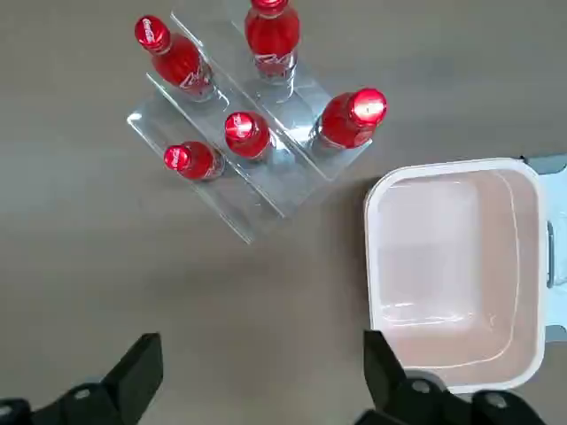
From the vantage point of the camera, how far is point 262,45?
1.007ft

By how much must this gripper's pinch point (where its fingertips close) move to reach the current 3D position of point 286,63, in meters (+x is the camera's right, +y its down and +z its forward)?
(0.011, -0.209, 0.193)

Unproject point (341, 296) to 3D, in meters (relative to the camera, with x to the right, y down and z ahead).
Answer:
(0.102, 0.148, 0.617)

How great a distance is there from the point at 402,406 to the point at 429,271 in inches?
22.33

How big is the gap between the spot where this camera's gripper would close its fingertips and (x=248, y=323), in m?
0.497

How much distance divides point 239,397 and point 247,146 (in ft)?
1.693

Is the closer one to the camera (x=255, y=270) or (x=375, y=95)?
(x=375, y=95)

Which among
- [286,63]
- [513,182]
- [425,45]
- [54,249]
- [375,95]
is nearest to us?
[375,95]

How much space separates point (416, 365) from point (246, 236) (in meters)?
0.345

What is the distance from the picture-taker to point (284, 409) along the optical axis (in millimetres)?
650

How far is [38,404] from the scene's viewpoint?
2.141ft

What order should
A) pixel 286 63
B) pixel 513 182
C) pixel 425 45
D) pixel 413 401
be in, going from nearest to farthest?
pixel 413 401, pixel 286 63, pixel 513 182, pixel 425 45

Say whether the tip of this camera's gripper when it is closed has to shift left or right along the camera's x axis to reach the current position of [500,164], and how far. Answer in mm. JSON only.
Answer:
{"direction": "right", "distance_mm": 288}

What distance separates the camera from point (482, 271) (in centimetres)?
59.1

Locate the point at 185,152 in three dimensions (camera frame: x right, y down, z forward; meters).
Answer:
(-0.110, -0.068, 0.381)

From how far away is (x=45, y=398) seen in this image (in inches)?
25.65

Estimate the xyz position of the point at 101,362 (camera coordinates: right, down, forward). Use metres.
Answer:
(-0.344, 0.280, 0.640)

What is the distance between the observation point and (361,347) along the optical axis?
0.630 m

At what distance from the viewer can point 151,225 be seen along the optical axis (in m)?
0.602

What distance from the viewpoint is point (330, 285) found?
24.19 inches

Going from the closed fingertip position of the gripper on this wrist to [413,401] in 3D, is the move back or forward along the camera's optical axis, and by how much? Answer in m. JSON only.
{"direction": "back", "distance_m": 0.066}

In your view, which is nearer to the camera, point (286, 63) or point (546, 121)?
point (286, 63)

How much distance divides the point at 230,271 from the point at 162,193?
181 millimetres

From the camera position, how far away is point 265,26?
0.285 m

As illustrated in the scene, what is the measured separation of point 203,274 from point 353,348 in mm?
306

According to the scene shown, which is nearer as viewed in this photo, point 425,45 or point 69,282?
point 425,45

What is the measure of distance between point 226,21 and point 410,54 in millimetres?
303
